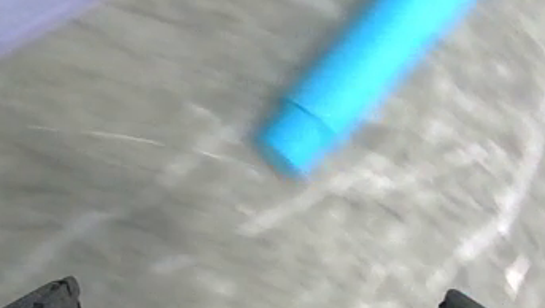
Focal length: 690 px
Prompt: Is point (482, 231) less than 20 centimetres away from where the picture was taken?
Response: Nope.

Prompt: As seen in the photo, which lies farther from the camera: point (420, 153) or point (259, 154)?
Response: Point (420, 153).

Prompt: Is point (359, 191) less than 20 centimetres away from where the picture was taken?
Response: Nope.

